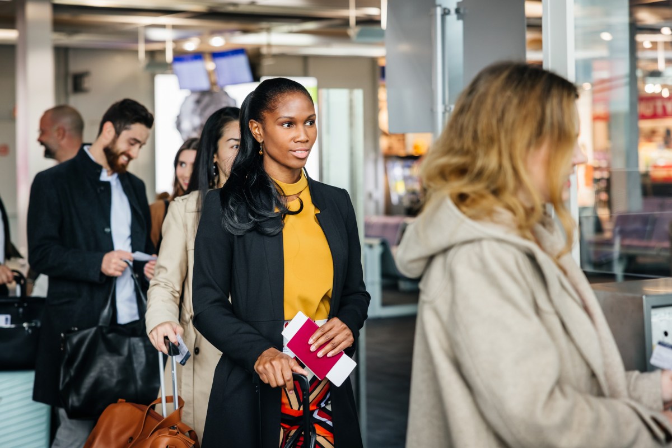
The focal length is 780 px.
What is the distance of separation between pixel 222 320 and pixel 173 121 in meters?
11.5

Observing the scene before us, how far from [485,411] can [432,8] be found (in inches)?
90.7

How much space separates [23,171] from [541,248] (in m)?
6.53

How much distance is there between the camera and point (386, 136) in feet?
54.1

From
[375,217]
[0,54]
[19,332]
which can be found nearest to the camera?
[19,332]

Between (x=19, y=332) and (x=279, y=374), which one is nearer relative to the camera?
(x=279, y=374)

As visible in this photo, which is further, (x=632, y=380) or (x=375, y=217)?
(x=375, y=217)

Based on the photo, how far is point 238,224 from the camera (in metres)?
2.13

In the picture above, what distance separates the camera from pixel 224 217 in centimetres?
215

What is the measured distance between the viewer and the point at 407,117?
3.51 m

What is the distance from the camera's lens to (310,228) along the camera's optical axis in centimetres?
224

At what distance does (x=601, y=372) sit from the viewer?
4.80 feet

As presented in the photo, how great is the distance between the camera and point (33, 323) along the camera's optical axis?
3.67 meters

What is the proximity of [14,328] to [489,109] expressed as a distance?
2.92 meters

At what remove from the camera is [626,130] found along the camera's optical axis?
298 inches

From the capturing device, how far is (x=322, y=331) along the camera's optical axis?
2.04 meters

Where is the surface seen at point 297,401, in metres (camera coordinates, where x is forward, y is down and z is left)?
(2.11, 0.48, 0.10)

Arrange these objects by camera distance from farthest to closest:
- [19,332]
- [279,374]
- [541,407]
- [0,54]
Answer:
1. [0,54]
2. [19,332]
3. [279,374]
4. [541,407]

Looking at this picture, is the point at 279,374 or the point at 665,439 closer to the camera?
the point at 665,439

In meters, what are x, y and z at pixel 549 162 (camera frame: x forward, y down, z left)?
(1.44, -0.11, -0.39)

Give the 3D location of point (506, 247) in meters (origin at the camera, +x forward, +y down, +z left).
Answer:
(1.41, 0.04, -0.31)

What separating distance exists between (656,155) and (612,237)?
1051mm

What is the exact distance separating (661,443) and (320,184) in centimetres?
123
